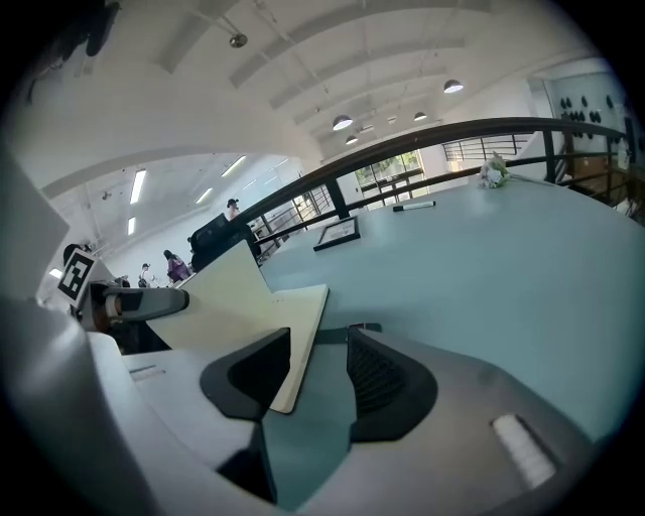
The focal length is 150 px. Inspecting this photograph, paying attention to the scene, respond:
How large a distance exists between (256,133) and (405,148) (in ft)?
11.150

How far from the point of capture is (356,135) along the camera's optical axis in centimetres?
502.9

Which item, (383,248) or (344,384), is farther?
(383,248)

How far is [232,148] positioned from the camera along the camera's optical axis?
80.66 inches

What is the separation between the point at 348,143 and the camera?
5261 mm

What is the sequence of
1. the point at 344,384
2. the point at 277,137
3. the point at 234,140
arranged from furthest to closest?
the point at 277,137 → the point at 234,140 → the point at 344,384

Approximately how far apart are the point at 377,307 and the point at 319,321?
89mm

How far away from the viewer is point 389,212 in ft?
1.680

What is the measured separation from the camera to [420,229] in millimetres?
327

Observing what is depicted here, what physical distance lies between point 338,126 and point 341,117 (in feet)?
0.783

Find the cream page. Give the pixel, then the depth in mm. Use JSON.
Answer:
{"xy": [242, 302], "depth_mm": 193}

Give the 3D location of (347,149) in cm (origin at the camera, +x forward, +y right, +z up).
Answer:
(557.7, 110.3, 440.3)

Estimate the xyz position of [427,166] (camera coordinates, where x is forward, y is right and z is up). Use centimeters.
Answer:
(457.2, 404.3, 332.9)

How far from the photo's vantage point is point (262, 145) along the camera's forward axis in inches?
109.14

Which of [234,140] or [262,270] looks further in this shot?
[234,140]

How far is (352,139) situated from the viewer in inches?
201.40

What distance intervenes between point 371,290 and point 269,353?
0.199 meters

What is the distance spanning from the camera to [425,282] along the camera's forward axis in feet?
0.647
